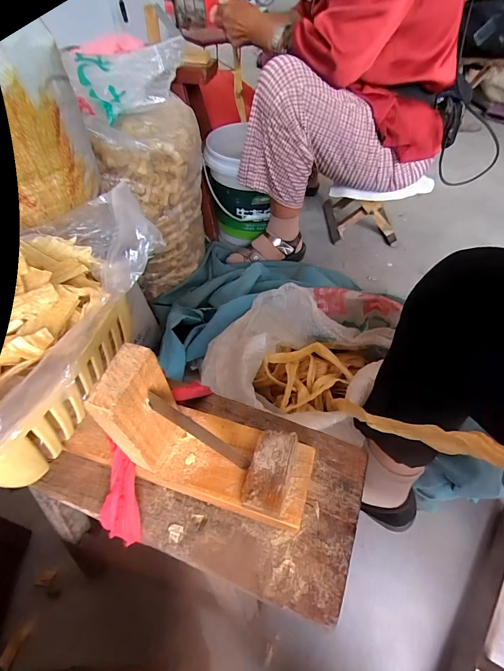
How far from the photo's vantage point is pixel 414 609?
0.493 meters

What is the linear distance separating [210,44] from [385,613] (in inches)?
91.35

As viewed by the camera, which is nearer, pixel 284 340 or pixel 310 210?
pixel 284 340

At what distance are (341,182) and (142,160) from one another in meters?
0.508

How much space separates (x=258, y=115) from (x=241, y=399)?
22.79 inches

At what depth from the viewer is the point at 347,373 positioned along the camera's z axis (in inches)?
23.37

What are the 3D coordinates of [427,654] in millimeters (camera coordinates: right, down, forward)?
(239, 434, 465)

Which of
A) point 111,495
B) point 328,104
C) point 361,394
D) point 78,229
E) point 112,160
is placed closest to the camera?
point 111,495

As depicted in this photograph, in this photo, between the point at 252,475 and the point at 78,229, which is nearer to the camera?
the point at 252,475

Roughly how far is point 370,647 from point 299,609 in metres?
0.390

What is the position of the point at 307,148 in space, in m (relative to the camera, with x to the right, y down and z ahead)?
(0.118, -0.398, 0.730)

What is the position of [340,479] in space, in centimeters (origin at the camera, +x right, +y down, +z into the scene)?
(7.0, 11.3, 26.9)

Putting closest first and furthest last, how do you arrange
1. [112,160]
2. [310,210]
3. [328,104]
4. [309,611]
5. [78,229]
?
[309,611] < [78,229] < [112,160] < [328,104] < [310,210]

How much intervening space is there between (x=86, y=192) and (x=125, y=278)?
26.1 centimetres

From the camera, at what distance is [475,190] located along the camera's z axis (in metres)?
1.240

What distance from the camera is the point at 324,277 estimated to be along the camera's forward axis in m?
0.913

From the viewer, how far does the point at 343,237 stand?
1064 millimetres

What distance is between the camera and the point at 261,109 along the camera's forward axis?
2.206 ft

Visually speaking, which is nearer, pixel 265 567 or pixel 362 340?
pixel 265 567

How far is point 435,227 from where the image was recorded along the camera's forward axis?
3.874ft

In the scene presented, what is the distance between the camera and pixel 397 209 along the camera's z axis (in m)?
1.150

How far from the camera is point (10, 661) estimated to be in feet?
1.461

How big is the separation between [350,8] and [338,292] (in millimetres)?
494
